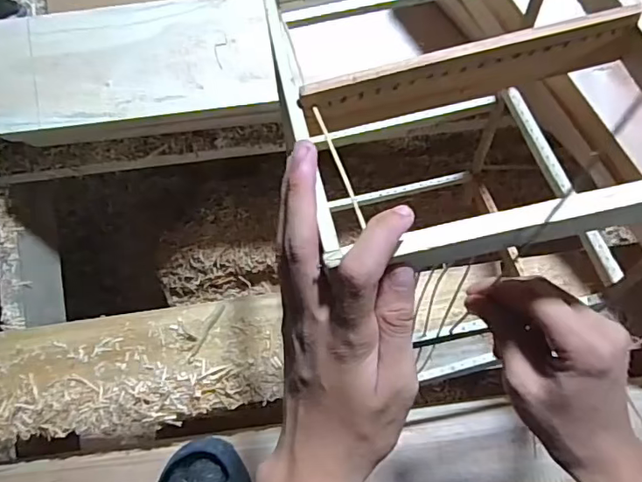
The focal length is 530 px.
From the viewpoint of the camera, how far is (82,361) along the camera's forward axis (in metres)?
0.573

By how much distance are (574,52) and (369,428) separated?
24.6cm

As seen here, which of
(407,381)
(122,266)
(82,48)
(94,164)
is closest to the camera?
(407,381)

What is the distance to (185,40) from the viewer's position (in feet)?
1.760

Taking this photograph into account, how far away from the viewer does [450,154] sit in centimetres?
84.3

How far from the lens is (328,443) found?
272 mm

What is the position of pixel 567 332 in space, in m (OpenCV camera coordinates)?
(0.134, 0.050, 0.292)

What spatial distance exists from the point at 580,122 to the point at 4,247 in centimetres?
66.8

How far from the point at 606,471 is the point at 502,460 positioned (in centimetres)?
28.0

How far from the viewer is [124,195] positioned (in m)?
1.065

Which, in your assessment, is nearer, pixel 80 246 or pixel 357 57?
pixel 357 57

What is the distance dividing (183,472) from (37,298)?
1.043 feet

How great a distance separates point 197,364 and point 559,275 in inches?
15.92

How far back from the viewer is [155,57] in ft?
1.750

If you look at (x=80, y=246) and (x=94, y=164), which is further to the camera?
(x=80, y=246)

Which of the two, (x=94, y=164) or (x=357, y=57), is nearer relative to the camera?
(x=357, y=57)

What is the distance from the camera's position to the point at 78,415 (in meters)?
0.563

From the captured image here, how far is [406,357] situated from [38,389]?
47.2 centimetres

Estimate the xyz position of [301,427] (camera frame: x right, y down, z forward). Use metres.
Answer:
(-0.011, 0.099, 0.282)

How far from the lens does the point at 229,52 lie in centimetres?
54.6

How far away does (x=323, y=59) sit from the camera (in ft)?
1.798

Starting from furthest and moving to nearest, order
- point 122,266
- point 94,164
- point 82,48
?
point 122,266 > point 94,164 > point 82,48

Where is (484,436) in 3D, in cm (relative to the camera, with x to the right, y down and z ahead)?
(17.4, 20.7, 56.8)
